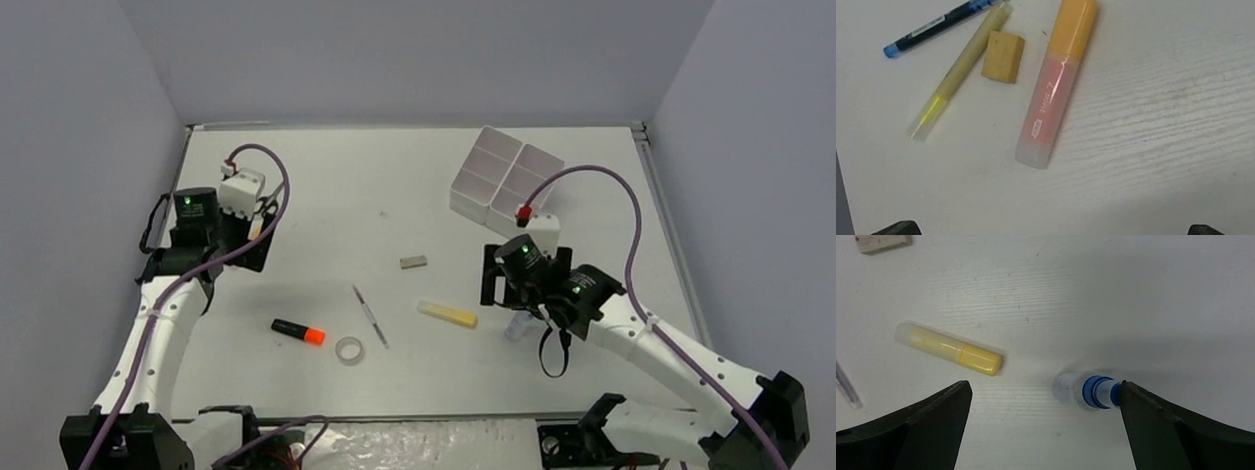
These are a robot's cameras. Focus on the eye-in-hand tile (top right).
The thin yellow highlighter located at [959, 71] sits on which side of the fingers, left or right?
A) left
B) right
A
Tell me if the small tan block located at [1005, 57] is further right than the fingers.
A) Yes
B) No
B
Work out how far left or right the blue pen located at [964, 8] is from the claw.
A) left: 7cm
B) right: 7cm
A
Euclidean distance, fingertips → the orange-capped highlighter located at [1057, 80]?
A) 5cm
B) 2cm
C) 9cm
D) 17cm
D
